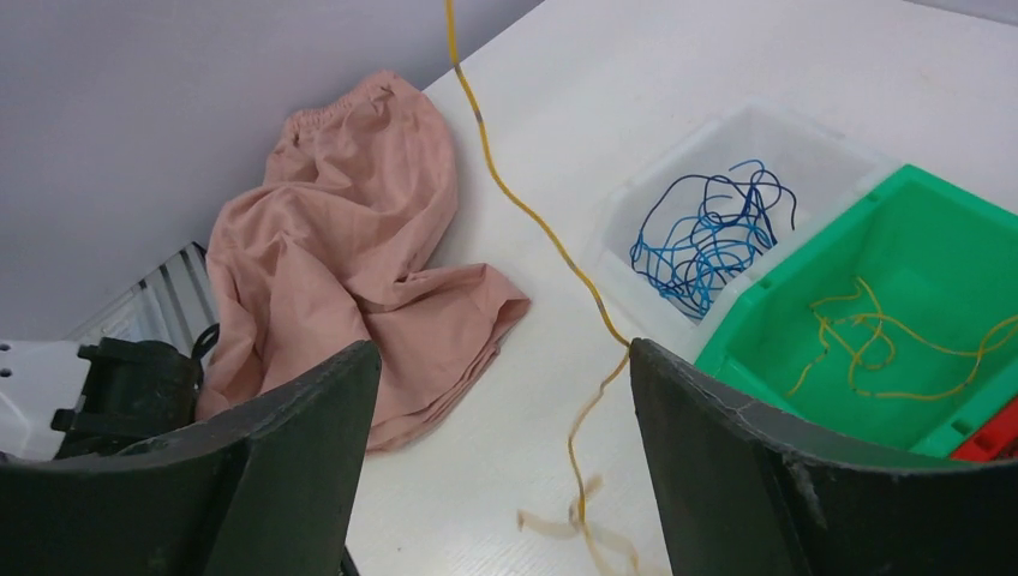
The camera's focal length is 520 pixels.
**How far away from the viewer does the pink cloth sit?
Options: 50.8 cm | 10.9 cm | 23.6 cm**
50.8 cm

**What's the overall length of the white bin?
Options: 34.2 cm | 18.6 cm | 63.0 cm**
18.6 cm

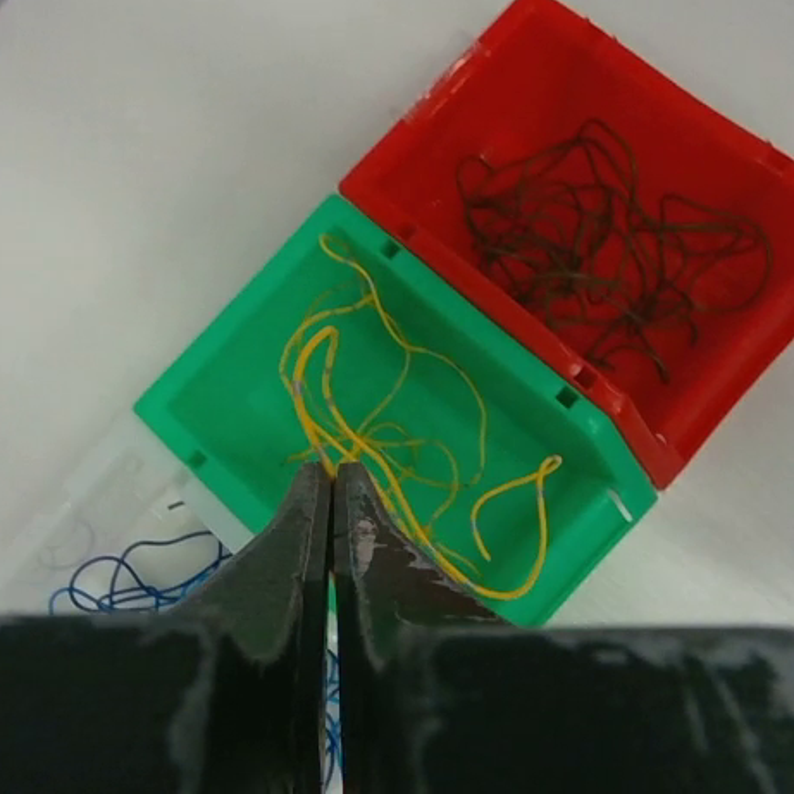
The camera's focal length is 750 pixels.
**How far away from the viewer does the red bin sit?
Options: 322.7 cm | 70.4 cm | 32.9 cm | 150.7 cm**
32.9 cm

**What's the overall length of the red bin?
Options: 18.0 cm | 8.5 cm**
18.0 cm

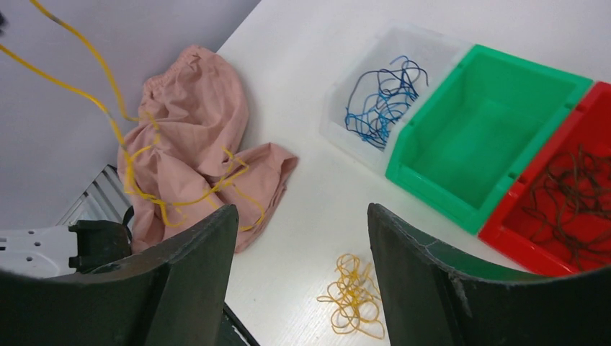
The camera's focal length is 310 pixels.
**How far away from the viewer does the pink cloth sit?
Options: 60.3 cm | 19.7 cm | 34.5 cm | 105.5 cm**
60.3 cm

